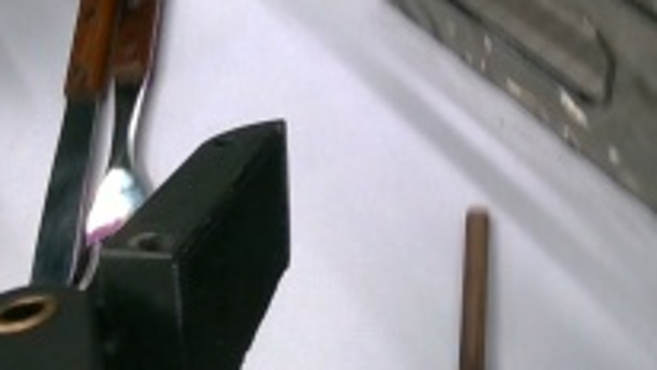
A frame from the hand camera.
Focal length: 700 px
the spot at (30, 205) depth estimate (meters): 0.257
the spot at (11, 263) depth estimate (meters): 0.245
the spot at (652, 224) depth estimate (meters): 0.186
